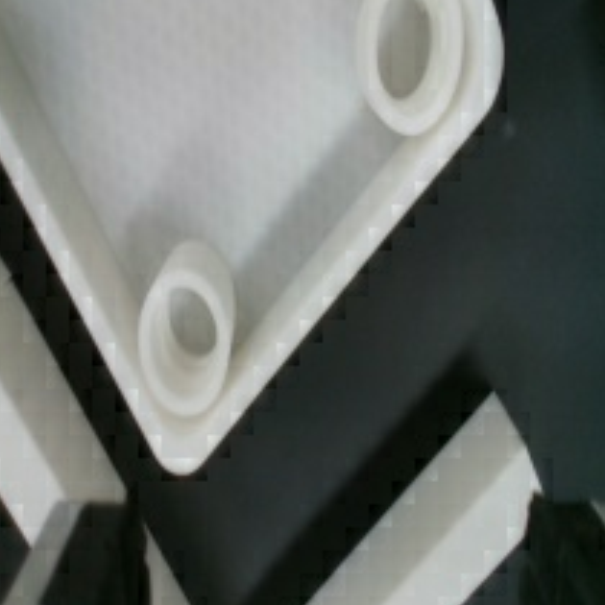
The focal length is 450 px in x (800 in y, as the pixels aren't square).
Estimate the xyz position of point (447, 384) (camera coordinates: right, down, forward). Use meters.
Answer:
(0.066, 0.021, 0.207)

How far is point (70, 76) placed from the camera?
17.8cm

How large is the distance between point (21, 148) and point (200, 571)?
129 millimetres

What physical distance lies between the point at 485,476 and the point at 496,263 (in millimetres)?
52

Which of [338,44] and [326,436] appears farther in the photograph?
[326,436]

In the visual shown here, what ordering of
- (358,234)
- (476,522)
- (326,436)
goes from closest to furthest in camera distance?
1. (358,234)
2. (476,522)
3. (326,436)

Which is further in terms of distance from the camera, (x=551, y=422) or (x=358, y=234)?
(x=551, y=422)

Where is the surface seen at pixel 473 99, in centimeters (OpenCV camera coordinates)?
(5.8, -3.9, 15.4)

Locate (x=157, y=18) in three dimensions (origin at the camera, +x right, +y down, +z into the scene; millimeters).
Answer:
(-56, -61, 175)

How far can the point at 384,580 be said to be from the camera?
19.2 cm

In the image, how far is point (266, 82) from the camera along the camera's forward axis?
0.180 m

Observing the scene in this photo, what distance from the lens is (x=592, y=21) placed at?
0.594 feet

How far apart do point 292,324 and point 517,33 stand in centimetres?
11.1

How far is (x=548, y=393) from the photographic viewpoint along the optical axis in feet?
0.685

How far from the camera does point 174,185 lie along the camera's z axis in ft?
0.611

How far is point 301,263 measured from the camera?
19.4cm

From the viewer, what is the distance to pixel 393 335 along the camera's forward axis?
0.661 ft

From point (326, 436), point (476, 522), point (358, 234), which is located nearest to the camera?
point (358, 234)

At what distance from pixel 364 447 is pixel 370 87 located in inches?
3.79

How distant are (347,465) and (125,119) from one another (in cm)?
12.8

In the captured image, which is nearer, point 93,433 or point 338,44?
point 338,44

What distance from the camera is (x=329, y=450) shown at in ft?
0.691

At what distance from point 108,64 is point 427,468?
0.543ft
